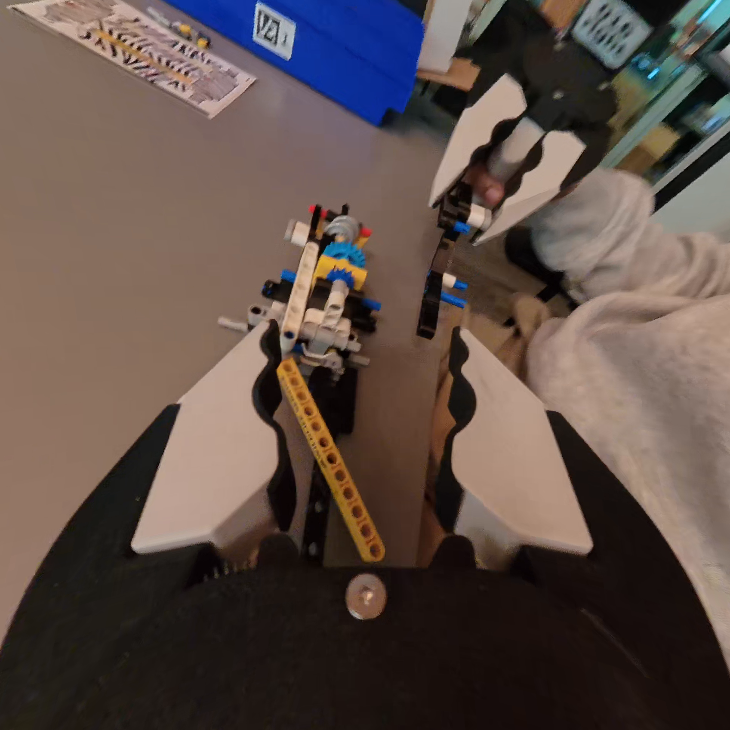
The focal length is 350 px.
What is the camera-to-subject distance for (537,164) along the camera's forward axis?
20.9cm

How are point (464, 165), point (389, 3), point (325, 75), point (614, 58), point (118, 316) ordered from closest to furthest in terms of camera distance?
point (118, 316) → point (464, 165) → point (614, 58) → point (389, 3) → point (325, 75)

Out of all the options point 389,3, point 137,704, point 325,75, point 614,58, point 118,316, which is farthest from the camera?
point 325,75

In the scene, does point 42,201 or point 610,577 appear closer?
point 610,577

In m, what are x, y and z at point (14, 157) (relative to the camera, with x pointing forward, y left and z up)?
(0.192, 0.192, 0.114)

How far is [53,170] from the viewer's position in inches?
7.81

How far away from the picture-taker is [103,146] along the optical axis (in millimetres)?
223

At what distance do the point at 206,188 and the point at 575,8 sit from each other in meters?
2.836

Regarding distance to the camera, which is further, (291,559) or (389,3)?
(389,3)

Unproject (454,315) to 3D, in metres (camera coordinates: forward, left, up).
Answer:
(0.309, -0.081, 0.045)

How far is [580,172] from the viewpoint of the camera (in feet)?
0.693

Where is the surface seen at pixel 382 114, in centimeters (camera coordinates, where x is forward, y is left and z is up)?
(38.9, -2.1, 28.6)

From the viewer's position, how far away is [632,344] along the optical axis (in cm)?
21.2

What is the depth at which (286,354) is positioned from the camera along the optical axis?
0.171 meters

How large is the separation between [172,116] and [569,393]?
342 mm

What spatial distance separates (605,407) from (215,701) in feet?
0.736

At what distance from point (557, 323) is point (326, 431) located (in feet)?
0.721

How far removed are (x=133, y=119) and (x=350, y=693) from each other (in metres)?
0.334

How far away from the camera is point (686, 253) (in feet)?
0.915

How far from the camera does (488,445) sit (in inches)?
3.11

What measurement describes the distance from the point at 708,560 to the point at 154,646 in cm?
21.6

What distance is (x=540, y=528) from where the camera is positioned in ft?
0.206

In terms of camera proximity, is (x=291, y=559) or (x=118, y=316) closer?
(x=291, y=559)
